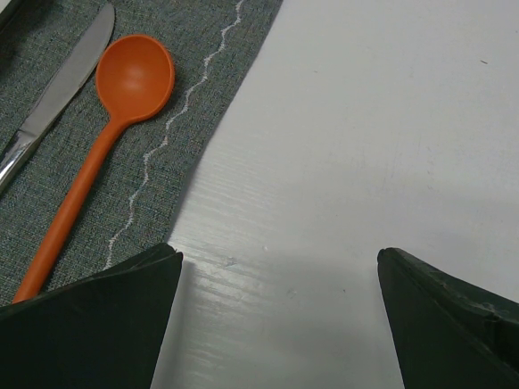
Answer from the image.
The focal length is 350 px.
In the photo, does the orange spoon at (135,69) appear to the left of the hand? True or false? True.
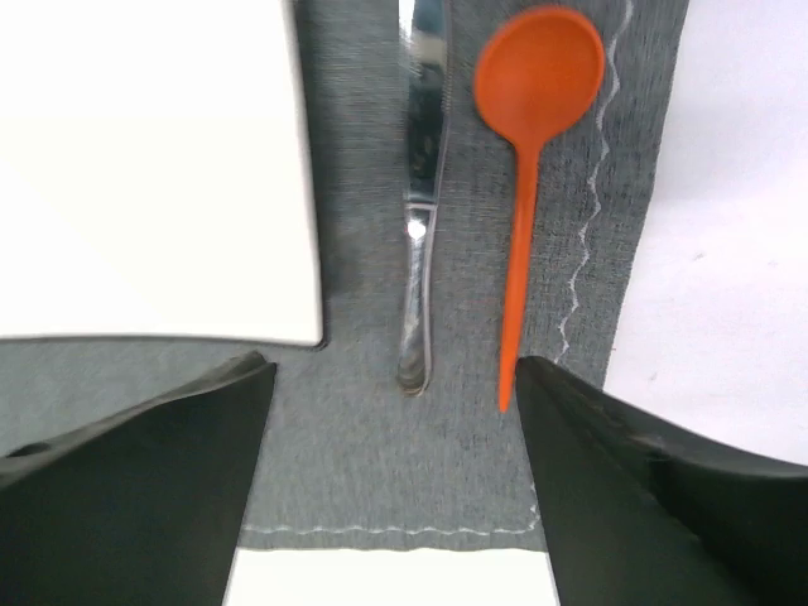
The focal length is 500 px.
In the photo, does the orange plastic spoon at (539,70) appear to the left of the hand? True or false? False.
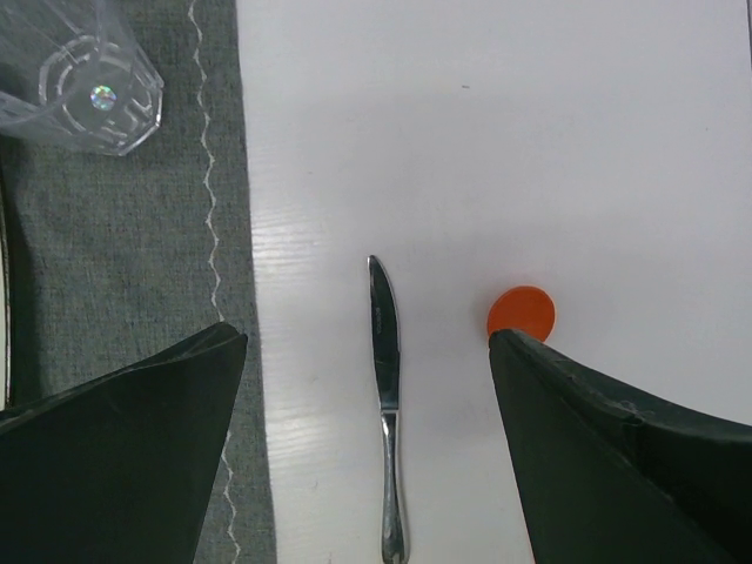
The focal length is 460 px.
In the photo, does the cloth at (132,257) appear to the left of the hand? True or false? True.
